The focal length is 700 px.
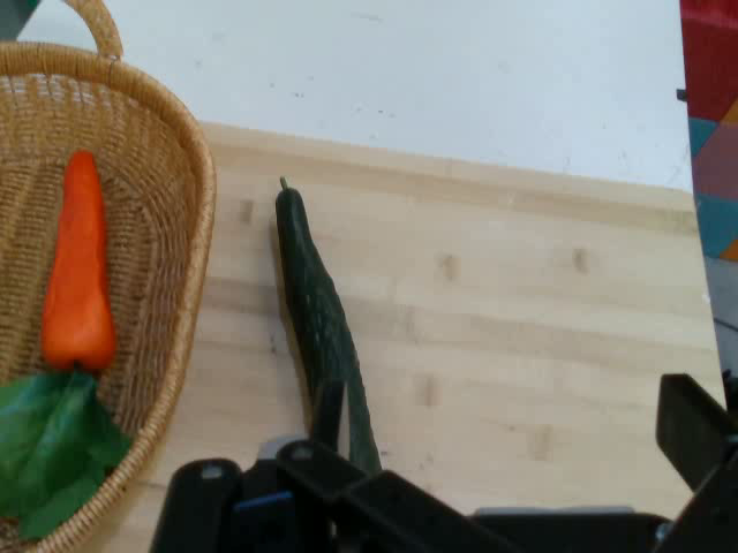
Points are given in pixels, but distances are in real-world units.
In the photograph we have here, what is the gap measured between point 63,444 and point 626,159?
0.465m

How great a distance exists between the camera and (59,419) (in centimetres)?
37.6

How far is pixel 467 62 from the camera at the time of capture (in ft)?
2.075

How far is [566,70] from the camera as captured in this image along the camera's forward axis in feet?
2.085

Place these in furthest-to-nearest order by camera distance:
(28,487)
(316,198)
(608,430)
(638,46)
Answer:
(638,46)
(316,198)
(608,430)
(28,487)

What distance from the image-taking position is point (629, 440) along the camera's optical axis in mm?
439

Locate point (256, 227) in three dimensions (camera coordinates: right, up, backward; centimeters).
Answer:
(-8.2, 3.5, -50.6)

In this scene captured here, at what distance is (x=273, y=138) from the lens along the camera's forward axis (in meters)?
0.556

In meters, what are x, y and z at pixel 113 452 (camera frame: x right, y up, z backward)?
(-0.141, -0.098, -0.388)

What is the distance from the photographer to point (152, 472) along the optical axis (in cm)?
40.0

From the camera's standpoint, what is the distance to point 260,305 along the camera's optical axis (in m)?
0.469

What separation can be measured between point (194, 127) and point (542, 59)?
355mm

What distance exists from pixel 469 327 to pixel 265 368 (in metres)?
0.139

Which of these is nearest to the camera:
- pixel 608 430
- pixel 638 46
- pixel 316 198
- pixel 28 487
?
pixel 28 487

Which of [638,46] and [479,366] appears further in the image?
[638,46]

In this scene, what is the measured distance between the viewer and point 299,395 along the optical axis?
1.430 ft

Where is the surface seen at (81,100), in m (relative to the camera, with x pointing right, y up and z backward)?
(-0.193, 0.117, -0.471)

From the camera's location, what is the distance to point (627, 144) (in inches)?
23.20

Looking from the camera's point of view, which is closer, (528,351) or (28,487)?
(28,487)

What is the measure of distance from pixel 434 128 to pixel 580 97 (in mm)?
140

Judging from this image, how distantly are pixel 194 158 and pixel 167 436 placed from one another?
168 millimetres

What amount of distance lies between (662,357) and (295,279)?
0.252 m
